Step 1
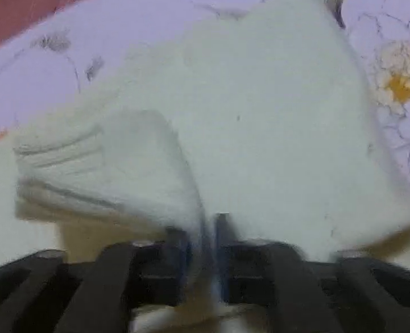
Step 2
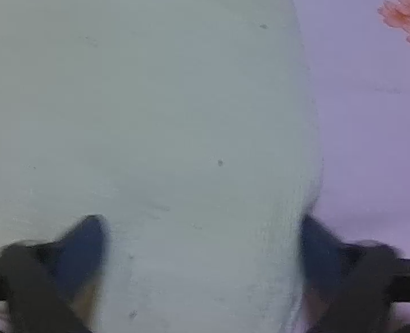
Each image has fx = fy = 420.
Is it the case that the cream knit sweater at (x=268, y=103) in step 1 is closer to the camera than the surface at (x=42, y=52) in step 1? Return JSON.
{"result": true}
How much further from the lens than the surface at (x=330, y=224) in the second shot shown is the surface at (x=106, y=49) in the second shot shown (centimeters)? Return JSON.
{"result_cm": 5.8}
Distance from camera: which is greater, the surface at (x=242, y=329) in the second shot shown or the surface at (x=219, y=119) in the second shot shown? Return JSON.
{"result": "surface at (x=219, y=119) in the second shot shown"}
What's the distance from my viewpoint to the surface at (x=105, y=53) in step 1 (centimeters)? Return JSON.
{"result_cm": 30.0}
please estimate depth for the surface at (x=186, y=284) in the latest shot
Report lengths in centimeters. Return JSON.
{"result_cm": 14.4}
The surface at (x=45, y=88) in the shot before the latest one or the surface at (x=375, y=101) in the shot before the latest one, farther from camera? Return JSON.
{"result": "surface at (x=45, y=88) in the shot before the latest one"}
